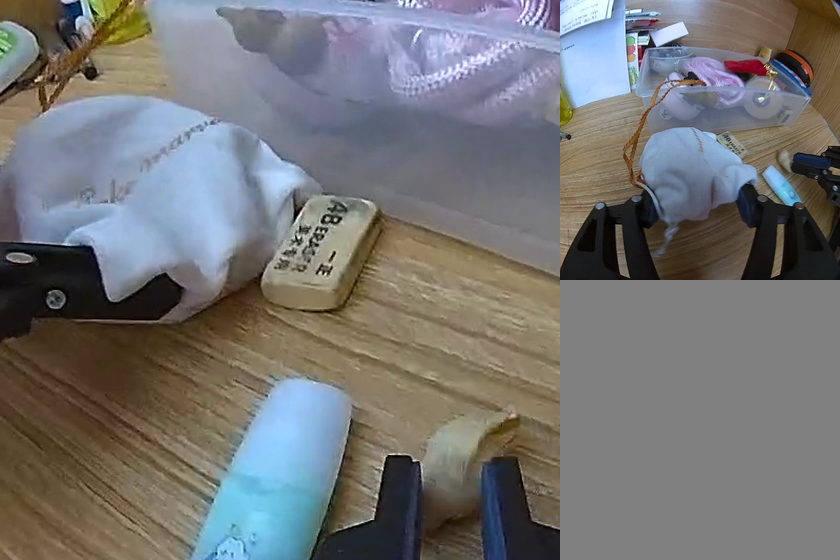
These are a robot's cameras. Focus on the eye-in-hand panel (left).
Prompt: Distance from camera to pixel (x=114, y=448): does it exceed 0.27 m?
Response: No.

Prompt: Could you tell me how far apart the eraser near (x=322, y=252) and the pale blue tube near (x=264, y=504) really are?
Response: ~0.080 m.

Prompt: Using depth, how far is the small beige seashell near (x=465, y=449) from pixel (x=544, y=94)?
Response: ~0.080 m.

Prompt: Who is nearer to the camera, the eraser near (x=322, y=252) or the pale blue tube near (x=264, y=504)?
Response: The pale blue tube.

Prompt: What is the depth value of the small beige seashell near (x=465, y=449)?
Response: ~0.126 m.

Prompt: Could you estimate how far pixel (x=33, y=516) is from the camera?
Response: ~0.159 m.

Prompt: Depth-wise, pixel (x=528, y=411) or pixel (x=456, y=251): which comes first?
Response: Pixel (x=528, y=411).

